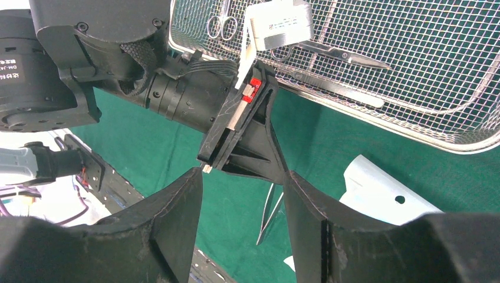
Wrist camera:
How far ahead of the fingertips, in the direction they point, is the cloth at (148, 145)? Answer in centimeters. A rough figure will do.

22 cm

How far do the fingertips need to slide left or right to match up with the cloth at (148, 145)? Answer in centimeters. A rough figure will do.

left 18 cm

